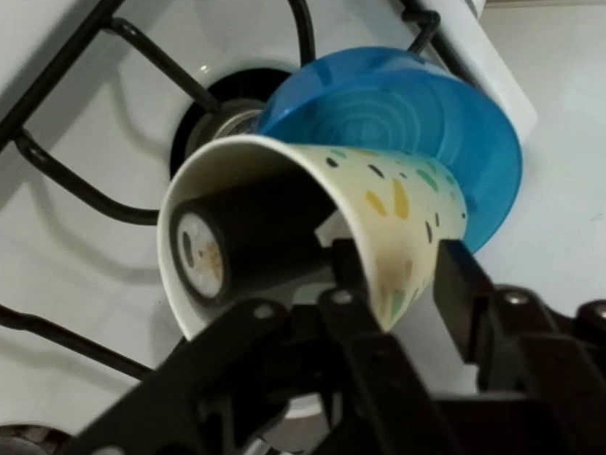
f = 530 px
- Is the spot at column 461, row 446 at a shallower depth than the dark cylinder seen at column 267, row 232? (yes/no)
- Yes.
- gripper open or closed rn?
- Open, at least partly
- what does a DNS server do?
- Translates domain names into IP addresses
- Determine whether the spot at column 440, row 338 is located at a distance greater than 9 inches from the camera. (yes/no)
- Yes.
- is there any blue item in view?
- Yes, there's a translucent blue cup or bowl near the top right of center.
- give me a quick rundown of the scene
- A speckled cream cup lies on its side on a white stovetop with black grates, with a dark cylindrical object inside it. A translucent blue cup or bowl sits right behind it. Black gripper fingers reach in from the bottom of the frame.
